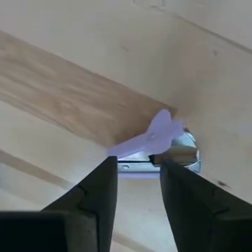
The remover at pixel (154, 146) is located 2.1cm from the end effector's fingertips.
